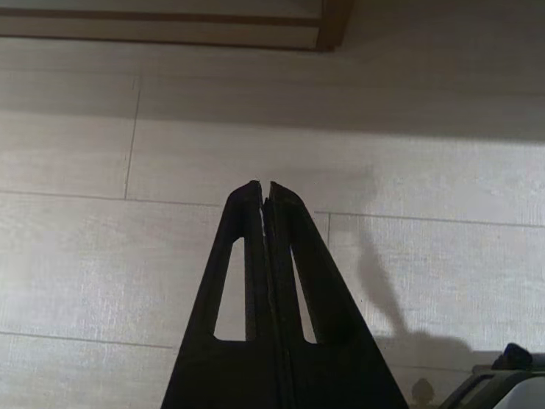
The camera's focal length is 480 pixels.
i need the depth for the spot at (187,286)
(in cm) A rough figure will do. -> 64
